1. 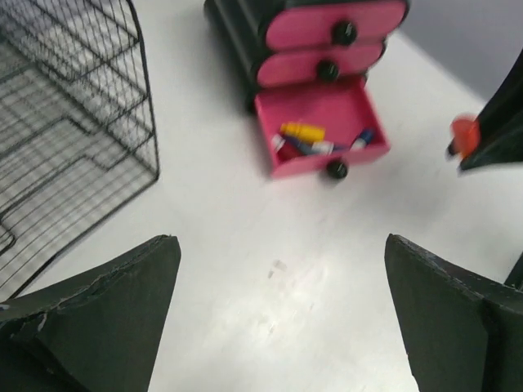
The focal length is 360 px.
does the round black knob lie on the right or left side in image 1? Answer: right
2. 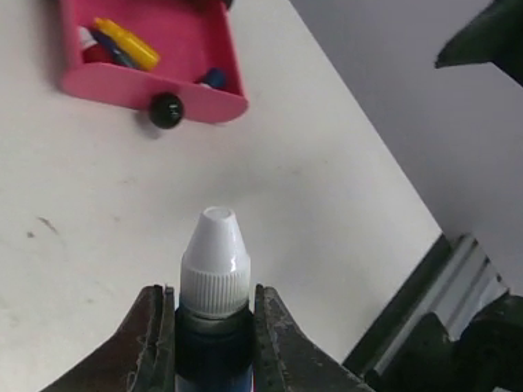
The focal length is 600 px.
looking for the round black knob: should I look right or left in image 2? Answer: left
